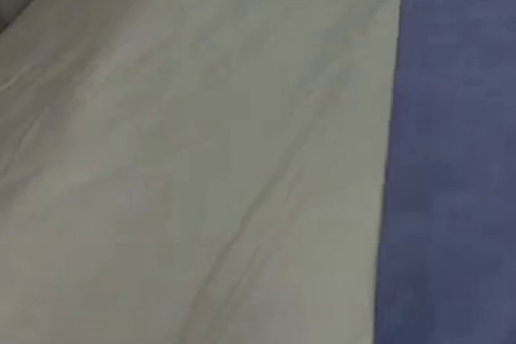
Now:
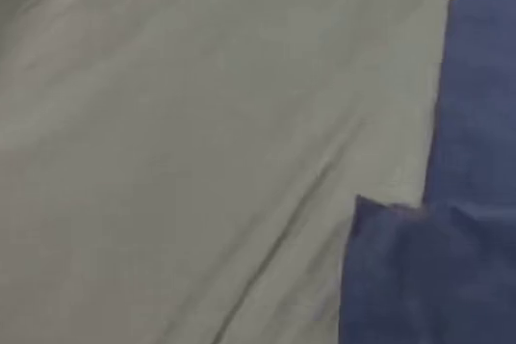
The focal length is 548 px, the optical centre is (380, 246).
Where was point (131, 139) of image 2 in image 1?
[175, 158]
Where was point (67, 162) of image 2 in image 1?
[131, 184]
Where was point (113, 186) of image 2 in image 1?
[166, 192]
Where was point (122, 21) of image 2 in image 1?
[153, 80]
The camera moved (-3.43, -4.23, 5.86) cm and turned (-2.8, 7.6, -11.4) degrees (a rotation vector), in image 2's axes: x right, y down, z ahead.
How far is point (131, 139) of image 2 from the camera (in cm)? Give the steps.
Same point in image 1: (175, 158)
Lens distortion: too large to triangulate
Depth by eye ~ 20.3 cm
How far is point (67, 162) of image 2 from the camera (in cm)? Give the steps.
Same point in image 1: (131, 184)
Lens distortion: too large to triangulate
Depth by eye ~ 19.5 cm
